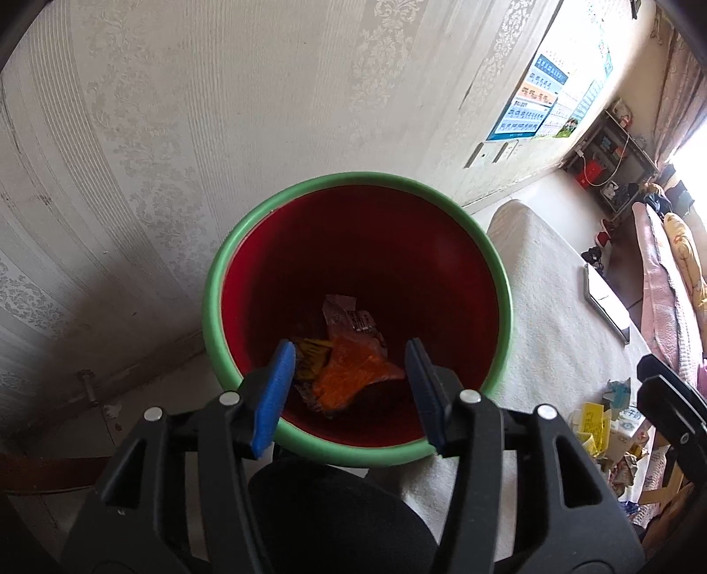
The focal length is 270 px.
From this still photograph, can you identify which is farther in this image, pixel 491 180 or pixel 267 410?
pixel 491 180

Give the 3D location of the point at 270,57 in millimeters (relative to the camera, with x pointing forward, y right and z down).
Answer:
(177, -74, -198)

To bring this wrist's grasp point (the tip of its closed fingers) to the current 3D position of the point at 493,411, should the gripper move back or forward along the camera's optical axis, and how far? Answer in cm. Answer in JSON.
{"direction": "back", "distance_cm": 6.5}

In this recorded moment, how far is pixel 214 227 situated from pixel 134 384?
499mm

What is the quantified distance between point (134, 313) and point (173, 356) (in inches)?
8.62

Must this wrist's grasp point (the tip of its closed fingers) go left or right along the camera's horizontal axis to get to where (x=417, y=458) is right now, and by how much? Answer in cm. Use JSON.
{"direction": "right", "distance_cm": 4.0}

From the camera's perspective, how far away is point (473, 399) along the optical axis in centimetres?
7.2

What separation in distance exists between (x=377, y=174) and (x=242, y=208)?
183 millimetres

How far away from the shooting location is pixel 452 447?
0.197ft

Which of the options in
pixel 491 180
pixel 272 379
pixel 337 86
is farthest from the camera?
pixel 491 180

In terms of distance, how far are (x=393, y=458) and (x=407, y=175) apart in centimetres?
48.7

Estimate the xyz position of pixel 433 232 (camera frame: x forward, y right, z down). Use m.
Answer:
(0.264, 0.082, -0.045)

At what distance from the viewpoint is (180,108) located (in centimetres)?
16.7

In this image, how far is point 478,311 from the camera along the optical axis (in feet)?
0.759

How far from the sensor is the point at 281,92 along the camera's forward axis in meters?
0.219

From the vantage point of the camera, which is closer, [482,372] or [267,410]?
[267,410]

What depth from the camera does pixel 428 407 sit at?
7.7 centimetres

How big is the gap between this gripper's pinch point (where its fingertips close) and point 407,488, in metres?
0.129

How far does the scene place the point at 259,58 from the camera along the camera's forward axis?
173mm

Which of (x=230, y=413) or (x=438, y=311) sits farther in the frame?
(x=438, y=311)

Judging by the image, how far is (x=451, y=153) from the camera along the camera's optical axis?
1.707 ft

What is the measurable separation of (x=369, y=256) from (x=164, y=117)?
0.881 ft

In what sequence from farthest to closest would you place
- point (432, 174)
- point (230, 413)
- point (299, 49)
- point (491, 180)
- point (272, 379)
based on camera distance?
point (491, 180) → point (432, 174) → point (299, 49) → point (272, 379) → point (230, 413)

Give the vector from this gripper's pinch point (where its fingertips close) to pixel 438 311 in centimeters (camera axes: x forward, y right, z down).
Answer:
(16.0, 9.6, 0.3)

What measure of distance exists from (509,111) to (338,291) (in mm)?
598

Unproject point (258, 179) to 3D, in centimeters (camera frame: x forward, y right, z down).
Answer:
(30.2, -11.3, -11.8)

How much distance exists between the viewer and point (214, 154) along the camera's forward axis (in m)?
0.234
